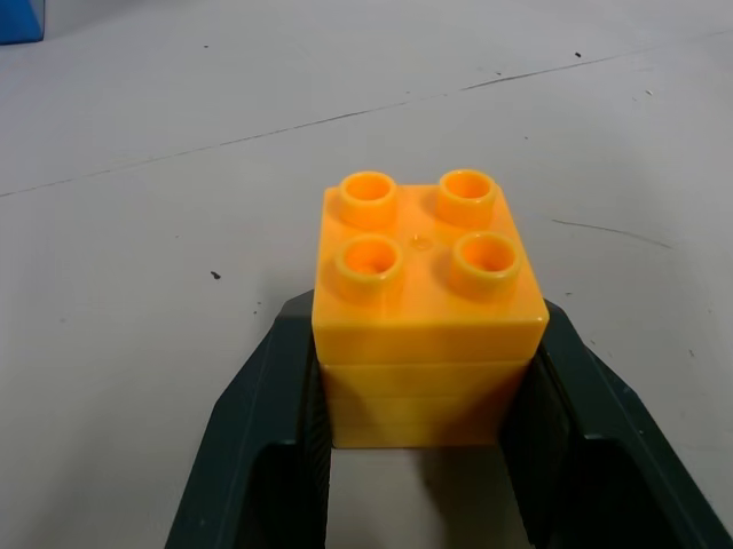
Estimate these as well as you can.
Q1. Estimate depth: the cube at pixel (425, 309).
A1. 64 mm

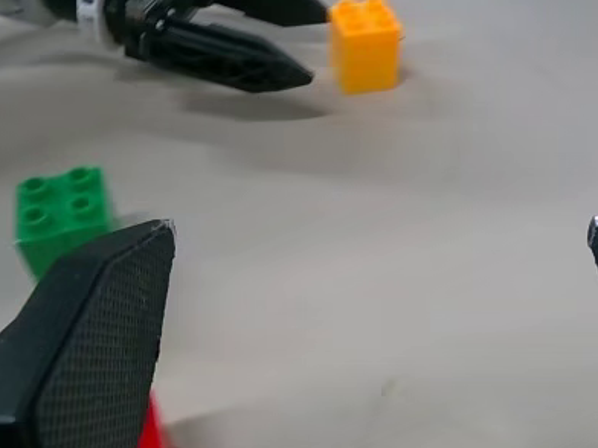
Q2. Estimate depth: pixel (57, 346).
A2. 65 mm

